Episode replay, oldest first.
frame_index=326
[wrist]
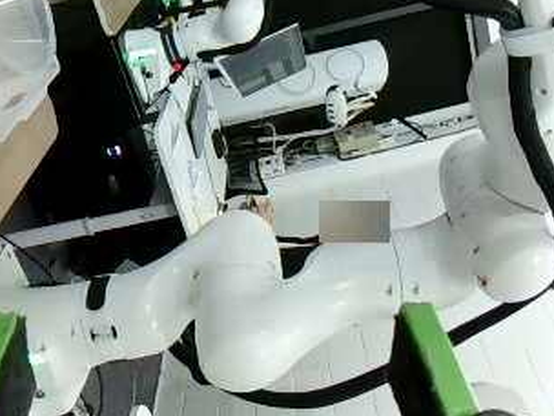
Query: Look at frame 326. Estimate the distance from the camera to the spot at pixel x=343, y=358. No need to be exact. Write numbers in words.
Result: Three hundred forty-five centimetres.
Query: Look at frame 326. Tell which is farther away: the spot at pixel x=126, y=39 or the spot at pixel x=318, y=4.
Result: The spot at pixel x=318, y=4.
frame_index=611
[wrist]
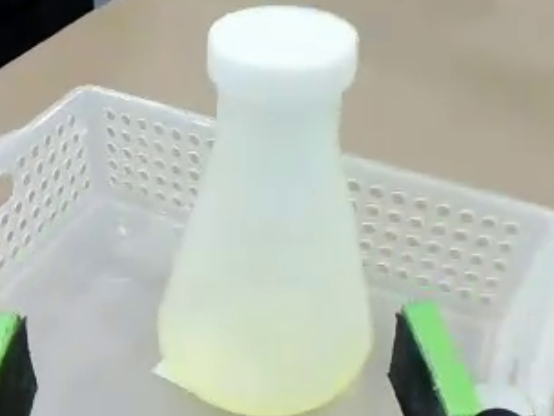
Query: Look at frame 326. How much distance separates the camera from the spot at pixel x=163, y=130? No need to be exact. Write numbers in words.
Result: One hundred eighty-seven centimetres.
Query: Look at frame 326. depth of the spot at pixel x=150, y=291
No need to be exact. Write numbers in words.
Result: Seventy-eight centimetres.
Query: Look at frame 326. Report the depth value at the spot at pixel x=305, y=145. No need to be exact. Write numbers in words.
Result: Four hundred ninety-nine centimetres.
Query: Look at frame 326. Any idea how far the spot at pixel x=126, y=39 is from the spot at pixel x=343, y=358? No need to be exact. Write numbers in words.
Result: Two hundred twenty-four centimetres.
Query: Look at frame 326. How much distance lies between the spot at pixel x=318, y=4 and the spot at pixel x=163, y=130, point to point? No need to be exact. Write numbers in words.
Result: Two hundred ninety-four centimetres.
